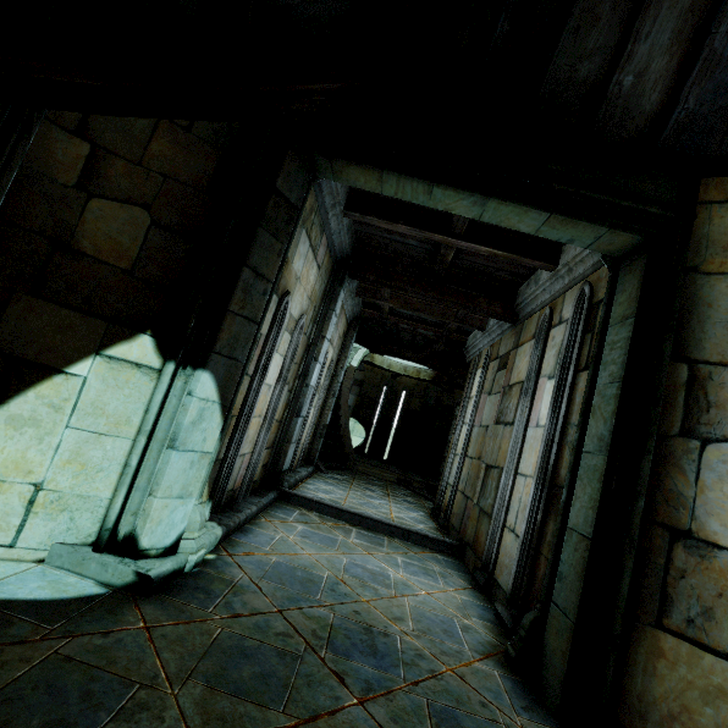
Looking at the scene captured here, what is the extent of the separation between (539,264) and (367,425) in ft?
46.6

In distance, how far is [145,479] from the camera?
9.49 feet

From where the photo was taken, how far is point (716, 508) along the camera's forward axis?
251cm

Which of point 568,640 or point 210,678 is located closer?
point 210,678

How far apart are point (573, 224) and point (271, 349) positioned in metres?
3.23

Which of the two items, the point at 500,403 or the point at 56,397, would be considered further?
the point at 500,403

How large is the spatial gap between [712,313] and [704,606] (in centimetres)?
196

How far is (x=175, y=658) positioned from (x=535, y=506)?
3.41 meters

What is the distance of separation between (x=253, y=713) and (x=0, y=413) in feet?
7.82

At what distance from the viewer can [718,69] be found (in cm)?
230

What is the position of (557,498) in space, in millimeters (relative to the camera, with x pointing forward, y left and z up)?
(3671, -1830, -1268)

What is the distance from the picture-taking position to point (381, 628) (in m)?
3.18

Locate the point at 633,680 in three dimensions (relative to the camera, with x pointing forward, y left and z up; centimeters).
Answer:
(250, -172, -202)

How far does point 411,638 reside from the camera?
316 cm

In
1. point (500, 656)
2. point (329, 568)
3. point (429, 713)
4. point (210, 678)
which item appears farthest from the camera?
point (329, 568)

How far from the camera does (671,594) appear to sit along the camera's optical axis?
2514mm

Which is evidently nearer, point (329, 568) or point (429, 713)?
point (429, 713)

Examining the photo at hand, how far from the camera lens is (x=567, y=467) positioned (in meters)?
3.66

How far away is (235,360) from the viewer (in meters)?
3.20

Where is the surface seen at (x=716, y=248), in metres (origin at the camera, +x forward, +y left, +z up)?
(2.89, -2.66, 0.87)

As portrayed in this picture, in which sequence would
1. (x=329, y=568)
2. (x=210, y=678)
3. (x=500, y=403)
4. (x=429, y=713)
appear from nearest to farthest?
1. (x=210, y=678)
2. (x=429, y=713)
3. (x=329, y=568)
4. (x=500, y=403)

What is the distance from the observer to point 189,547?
319 cm

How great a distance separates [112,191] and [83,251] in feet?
1.61
